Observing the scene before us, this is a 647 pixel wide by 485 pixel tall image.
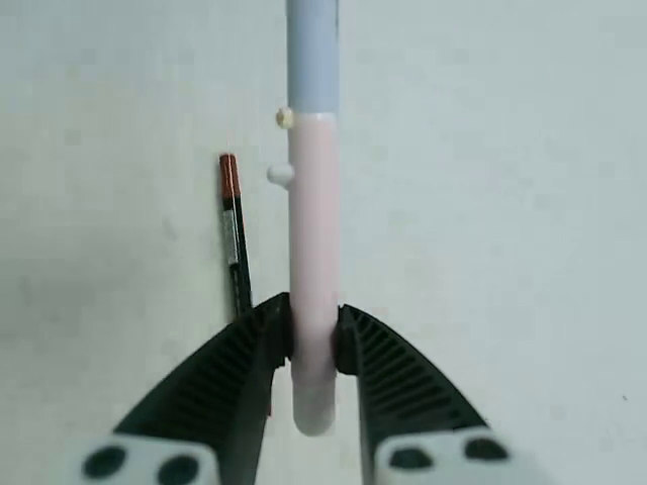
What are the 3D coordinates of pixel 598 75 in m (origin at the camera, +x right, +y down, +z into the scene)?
(0.189, -0.119, 0.325)

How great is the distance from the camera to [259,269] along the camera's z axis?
24.9 centimetres

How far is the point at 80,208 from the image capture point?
23.6 cm

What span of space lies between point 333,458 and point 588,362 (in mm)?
165

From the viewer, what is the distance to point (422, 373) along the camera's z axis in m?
0.10

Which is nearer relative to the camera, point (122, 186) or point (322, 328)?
point (322, 328)

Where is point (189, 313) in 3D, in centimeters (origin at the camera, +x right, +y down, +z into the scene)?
(-7.5, 3.7, 23.8)

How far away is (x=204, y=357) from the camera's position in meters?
0.10

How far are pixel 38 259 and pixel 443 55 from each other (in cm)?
26.5

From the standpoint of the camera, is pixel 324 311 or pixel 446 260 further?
pixel 446 260

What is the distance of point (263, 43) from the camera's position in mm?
270

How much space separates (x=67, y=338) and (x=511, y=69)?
0.31m

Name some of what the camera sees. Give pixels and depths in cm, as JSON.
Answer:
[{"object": "red-brown pen", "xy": [236, 232], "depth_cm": 24.2}]

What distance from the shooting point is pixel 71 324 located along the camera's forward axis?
227 millimetres

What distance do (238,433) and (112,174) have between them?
197 mm

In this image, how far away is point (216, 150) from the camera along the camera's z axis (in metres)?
0.25

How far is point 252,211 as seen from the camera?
0.25m

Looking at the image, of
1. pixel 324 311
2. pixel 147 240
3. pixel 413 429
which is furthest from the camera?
pixel 147 240
